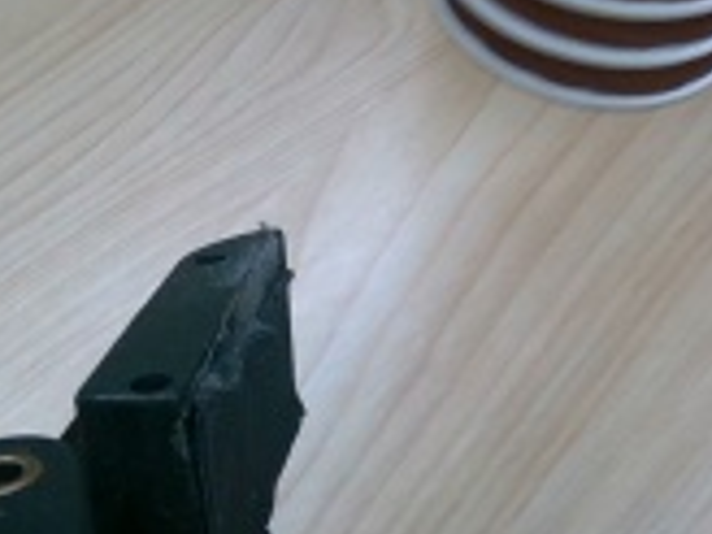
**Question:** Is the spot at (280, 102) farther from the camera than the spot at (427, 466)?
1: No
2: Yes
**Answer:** 2

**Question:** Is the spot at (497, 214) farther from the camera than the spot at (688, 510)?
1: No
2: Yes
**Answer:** 2

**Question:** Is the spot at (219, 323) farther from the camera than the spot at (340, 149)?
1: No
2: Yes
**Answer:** 1

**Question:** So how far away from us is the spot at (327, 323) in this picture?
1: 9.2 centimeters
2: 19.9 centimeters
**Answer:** 2

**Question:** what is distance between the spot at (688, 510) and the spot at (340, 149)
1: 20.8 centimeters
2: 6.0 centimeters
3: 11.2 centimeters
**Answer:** 3

